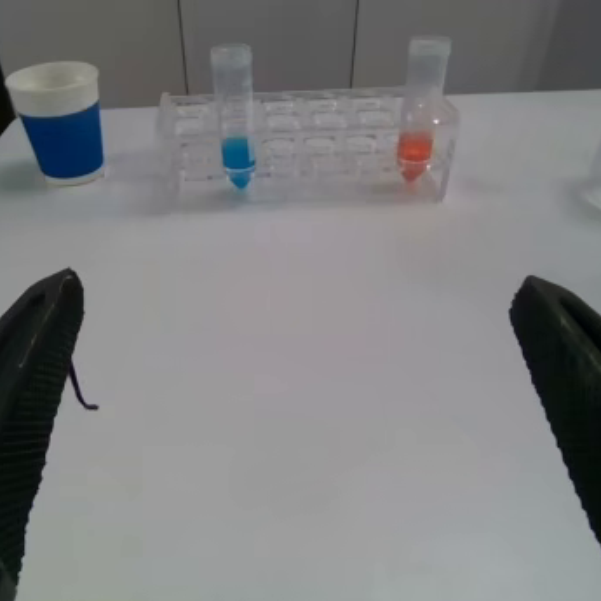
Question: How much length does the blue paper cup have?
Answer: roughly 10.8 cm

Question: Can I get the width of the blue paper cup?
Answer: roughly 6.2 cm

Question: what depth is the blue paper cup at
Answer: roughly 45.4 cm

